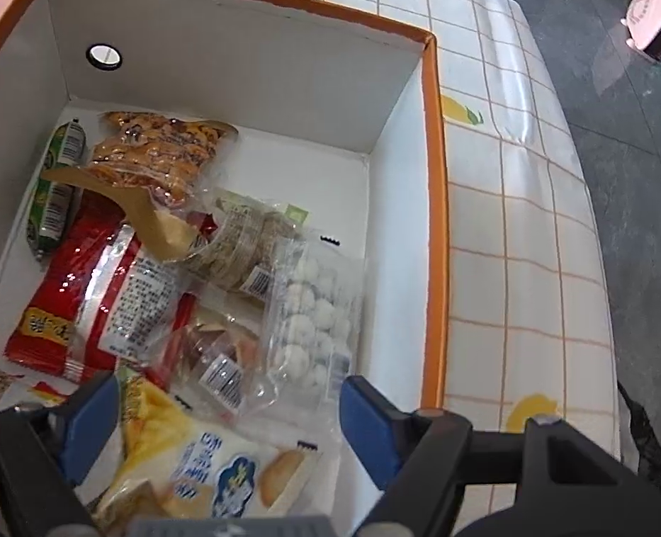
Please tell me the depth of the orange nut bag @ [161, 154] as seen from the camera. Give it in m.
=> 0.284 m.
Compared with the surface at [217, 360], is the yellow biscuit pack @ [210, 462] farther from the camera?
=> No.
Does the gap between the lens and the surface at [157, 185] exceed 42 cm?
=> No.
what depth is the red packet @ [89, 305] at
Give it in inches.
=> 9.8 in.
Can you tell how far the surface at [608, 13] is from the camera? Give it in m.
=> 1.374 m.
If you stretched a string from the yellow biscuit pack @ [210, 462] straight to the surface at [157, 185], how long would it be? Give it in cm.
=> 15.4 cm.
